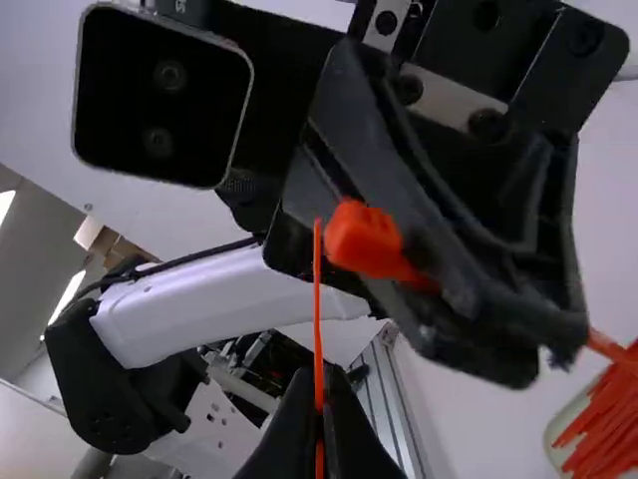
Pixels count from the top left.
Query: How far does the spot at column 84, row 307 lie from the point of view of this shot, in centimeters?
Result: 25.4
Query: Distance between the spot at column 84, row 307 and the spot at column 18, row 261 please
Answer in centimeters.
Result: 384.3
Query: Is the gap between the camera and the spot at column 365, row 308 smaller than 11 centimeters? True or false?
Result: False
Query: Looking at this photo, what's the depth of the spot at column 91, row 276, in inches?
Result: 172.9
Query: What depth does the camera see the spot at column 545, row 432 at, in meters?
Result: 0.433
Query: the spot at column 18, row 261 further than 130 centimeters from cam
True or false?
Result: True
